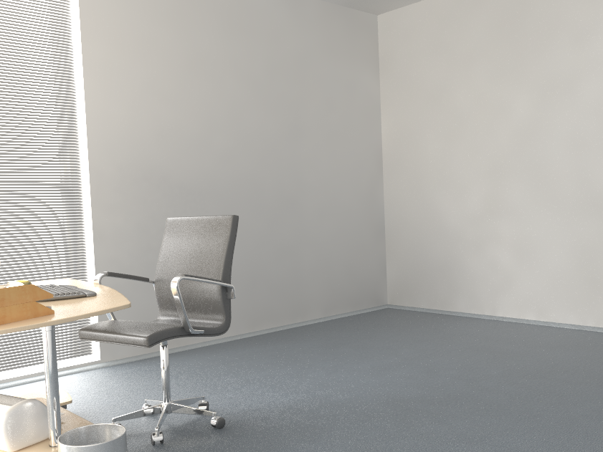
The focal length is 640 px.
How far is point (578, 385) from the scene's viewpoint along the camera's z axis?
11.6 ft

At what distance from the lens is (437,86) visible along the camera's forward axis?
599 cm

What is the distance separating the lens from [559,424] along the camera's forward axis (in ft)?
9.61

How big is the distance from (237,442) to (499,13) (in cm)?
430

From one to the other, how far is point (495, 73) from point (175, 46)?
2718mm

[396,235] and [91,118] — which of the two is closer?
[91,118]

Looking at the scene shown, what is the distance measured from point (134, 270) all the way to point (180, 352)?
73 centimetres

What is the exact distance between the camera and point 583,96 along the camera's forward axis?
4.95 meters

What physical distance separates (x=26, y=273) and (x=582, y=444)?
3.48 meters

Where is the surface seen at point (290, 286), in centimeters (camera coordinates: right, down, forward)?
(-10, 54, 570)

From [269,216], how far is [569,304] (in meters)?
2.61

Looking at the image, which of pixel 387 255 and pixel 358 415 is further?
pixel 387 255

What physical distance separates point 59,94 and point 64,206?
77cm

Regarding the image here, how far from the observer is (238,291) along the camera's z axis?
532 cm

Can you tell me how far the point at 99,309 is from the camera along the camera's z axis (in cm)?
232

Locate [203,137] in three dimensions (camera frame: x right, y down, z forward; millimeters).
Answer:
(-775, -707, 5113)

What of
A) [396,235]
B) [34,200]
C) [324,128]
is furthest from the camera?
[396,235]

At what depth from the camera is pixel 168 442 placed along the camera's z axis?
296 cm

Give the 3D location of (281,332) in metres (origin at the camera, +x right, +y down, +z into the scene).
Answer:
(-0.17, 0.92, 5.48)

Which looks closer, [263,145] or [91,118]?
[91,118]

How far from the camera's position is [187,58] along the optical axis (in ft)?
16.5

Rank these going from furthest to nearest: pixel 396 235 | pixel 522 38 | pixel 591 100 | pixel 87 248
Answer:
pixel 396 235, pixel 522 38, pixel 591 100, pixel 87 248

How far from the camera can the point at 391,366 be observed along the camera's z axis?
4154 millimetres
